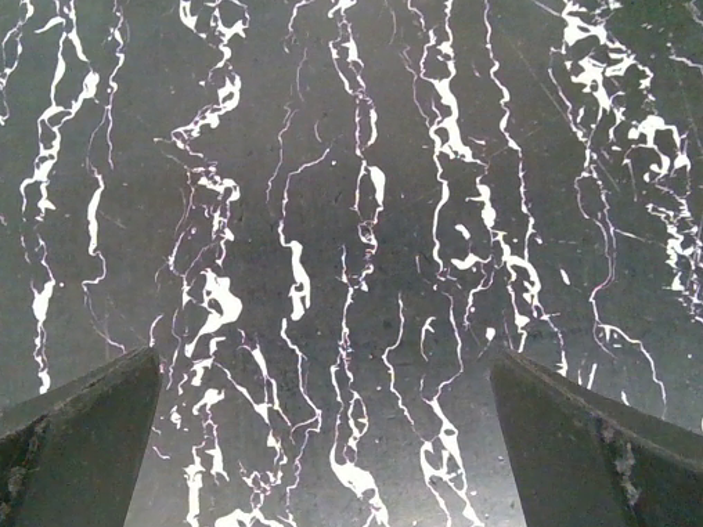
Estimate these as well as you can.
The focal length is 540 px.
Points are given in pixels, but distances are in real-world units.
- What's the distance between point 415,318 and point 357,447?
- around 0.088 m
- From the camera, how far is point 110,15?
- around 0.410 m
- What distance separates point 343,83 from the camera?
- around 0.386 m
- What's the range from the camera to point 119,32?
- around 0.406 m
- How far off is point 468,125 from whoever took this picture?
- around 0.373 m
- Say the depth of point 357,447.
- around 0.329 m
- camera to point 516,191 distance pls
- around 0.361 m
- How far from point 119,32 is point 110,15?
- around 0.017 m
